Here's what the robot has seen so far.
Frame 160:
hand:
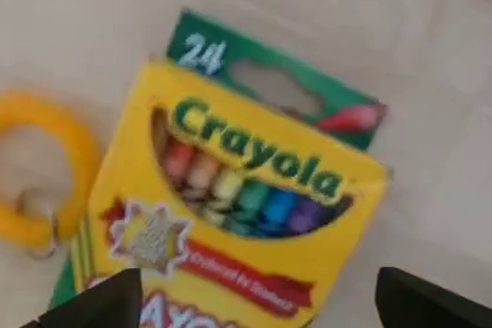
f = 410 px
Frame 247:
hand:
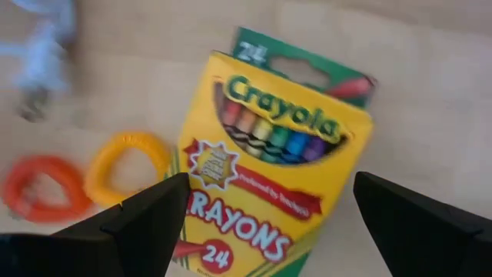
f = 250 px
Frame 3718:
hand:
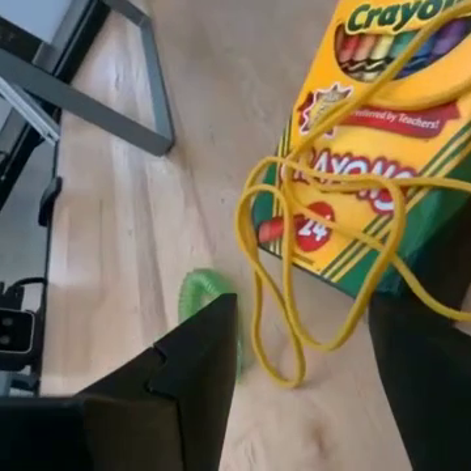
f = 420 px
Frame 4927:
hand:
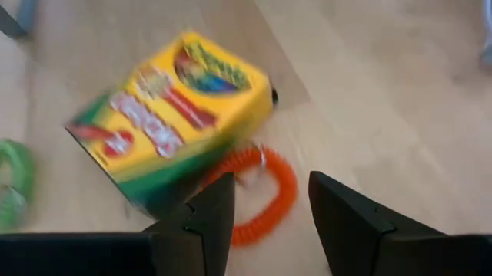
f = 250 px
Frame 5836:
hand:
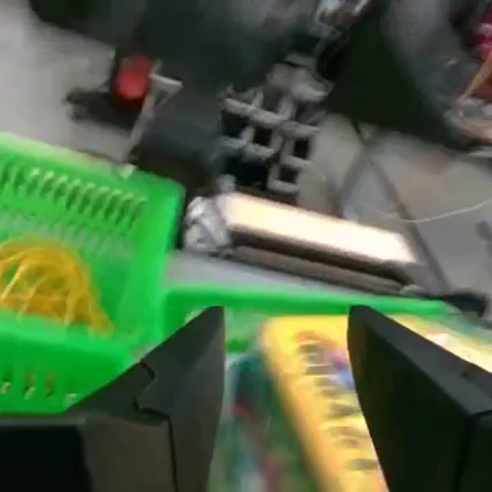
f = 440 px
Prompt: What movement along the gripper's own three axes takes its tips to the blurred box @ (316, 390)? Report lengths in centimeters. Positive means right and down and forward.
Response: 1.5, 4.3, 2.8

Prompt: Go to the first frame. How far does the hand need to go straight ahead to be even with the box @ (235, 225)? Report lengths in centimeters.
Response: 1.5

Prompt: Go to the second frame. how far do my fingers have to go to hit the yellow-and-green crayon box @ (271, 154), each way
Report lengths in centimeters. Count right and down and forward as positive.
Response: -0.1, -1.5, -0.5

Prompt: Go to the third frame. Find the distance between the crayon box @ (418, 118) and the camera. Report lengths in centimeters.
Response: 11.7

